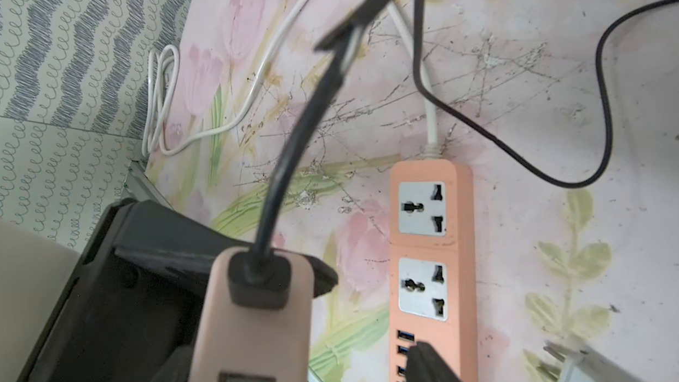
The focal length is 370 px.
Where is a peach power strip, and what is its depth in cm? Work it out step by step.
Pixel: (434, 251)
Endpoints: (389, 286), (474, 284)
Apparent size = √((474 − 389)² + (286 − 284)²) = 85 px
Actual size ≈ 5.5 cm
Depth = focal length × actual size / apparent size = 370 × 5.5 / 85 = 23.9 cm
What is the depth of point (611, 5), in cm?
22.1
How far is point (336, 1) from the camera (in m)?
0.37
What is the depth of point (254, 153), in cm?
43.2
